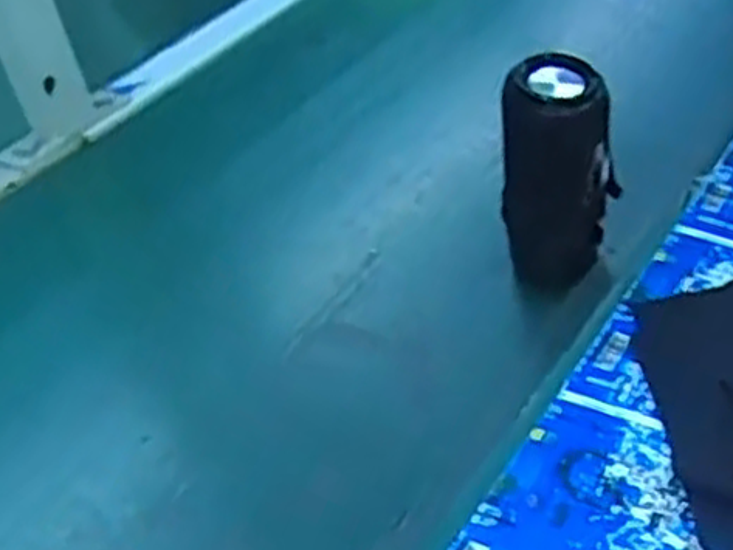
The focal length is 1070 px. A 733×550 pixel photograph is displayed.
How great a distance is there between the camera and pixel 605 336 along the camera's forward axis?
2.101 ft

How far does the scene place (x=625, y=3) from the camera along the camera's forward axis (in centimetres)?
97.4

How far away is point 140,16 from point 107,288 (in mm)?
560

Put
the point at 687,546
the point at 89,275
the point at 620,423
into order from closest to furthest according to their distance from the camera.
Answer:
the point at 687,546 → the point at 620,423 → the point at 89,275

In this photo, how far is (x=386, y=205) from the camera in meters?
0.788

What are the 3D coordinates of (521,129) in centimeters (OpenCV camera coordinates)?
(9.1, -8.5, 62.4)

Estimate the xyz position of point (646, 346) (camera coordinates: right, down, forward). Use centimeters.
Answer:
(16.7, 4.2, 62.1)

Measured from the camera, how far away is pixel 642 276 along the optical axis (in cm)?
67.0

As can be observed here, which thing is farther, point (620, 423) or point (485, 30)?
point (485, 30)

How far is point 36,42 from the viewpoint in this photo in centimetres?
85.7

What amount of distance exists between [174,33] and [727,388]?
3.472 feet

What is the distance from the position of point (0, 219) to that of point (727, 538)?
0.674 metres

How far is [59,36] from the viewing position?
85.9 centimetres

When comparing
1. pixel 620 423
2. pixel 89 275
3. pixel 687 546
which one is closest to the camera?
pixel 687 546

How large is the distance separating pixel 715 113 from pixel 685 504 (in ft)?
1.888

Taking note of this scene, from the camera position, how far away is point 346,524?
59.5cm

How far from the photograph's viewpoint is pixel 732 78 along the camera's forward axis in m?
0.998

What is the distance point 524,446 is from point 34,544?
0.889 feet

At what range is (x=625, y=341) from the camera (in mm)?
634

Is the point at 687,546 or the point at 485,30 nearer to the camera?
the point at 687,546

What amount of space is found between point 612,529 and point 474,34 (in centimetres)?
57.7

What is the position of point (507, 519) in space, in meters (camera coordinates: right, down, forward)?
(0.073, 0.127, 0.548)
